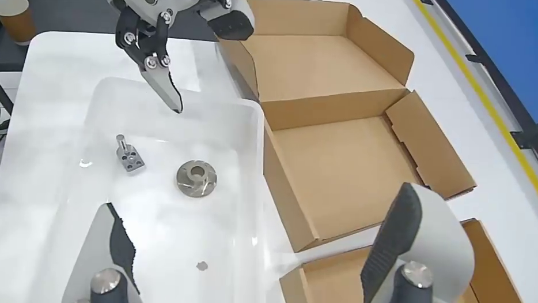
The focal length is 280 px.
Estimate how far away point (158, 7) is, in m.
0.23
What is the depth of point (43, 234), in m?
0.30
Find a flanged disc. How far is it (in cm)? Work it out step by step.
Location: (195, 178)
Endpoints: (175, 179), (216, 179)
Apparent size = 216 - 175 = 41 px
Real size ≈ 5.3 cm
Distance = focal length * real size / apparent size = 280 * 5.3 / 41 = 36.2 cm
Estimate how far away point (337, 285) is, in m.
0.38
